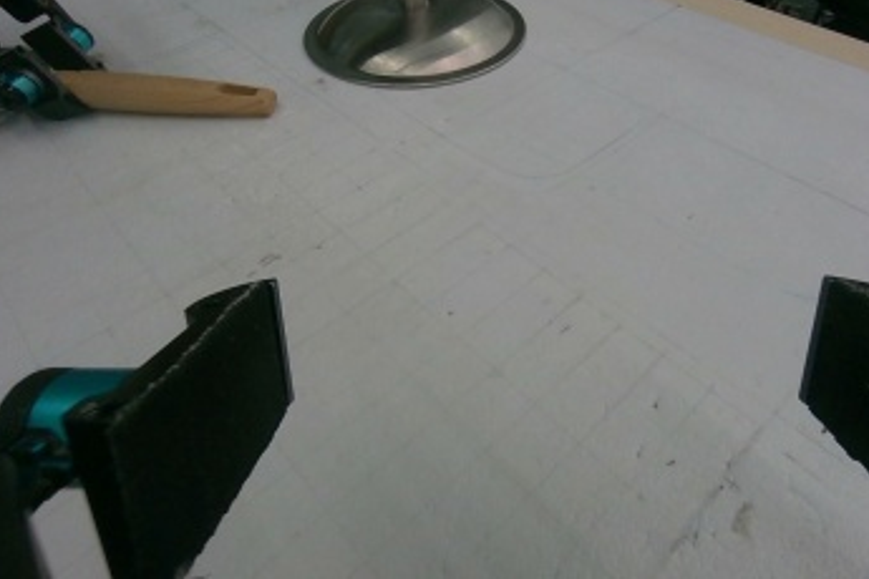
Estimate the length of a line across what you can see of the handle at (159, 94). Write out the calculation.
Actual size: about 11.2 cm
Edges: (68, 88), (276, 103)
Apparent size = sqrt((276 - 68)^2 + (103 - 88)^2) = 209 px
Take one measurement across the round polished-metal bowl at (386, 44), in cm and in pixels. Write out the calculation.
Actual size: about 14.4 cm
Edges: (305, 42), (524, 31)
Apparent size = sqrt((524 - 305)^2 + (42 - 31)^2) = 219 px
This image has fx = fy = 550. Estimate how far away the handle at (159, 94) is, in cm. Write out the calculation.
Depth = focal length * actual size / apparent size = 550 * 11.2 / 209 = 29.5 cm
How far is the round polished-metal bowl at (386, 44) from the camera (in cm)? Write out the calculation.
Depth = focal length * actual size / apparent size = 550 * 14.4 / 219 = 36.2 cm
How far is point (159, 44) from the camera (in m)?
0.364
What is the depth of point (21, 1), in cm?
29.4
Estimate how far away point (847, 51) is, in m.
0.360
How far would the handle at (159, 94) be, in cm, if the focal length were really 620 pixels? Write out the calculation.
Depth = focal length * actual size / apparent size = 620 * 11.2 / 209 = 33.2 cm
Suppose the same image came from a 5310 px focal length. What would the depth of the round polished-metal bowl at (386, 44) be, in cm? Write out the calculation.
Depth = focal length * actual size / apparent size = 5310 * 14.4 / 219 = 349.2 cm
